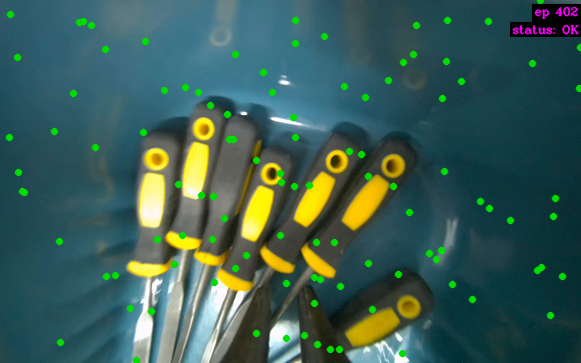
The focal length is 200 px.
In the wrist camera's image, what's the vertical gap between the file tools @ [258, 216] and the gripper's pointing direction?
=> 3.8cm up
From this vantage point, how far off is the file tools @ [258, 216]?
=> About 8.5cm
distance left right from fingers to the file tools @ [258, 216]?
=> 1.2cm to the left
